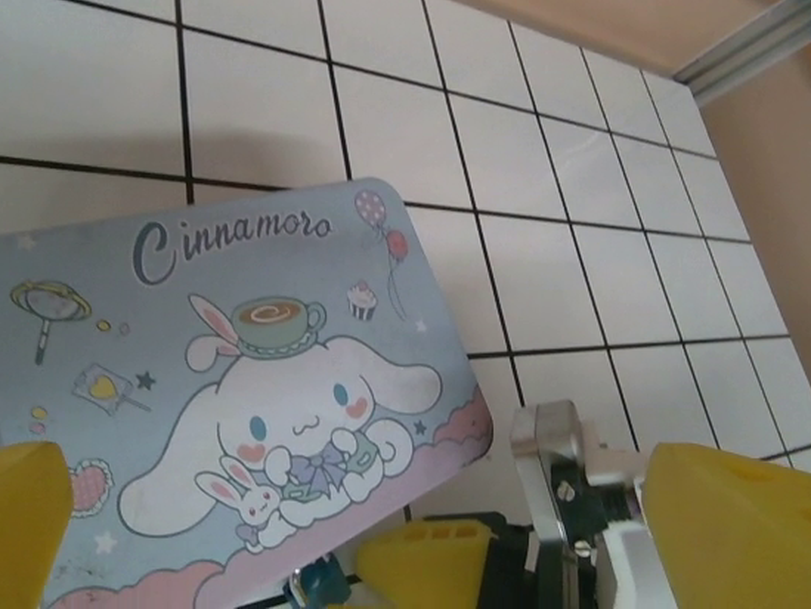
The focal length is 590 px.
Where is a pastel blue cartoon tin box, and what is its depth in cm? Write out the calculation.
Position in the image: (248, 379)
Edge pixels: (182, 208), (285, 575)
Apparent size = sqrt((285 - 182)^2 + (575 - 208)^2) = 381 px
True size ≈ 12.8 cm
Depth = focal length * true size / apparent size = 590 * 12.8 / 381 = 19.8 cm
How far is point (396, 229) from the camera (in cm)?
25.6
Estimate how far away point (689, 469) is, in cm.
8.3
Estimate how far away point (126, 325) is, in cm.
18.6
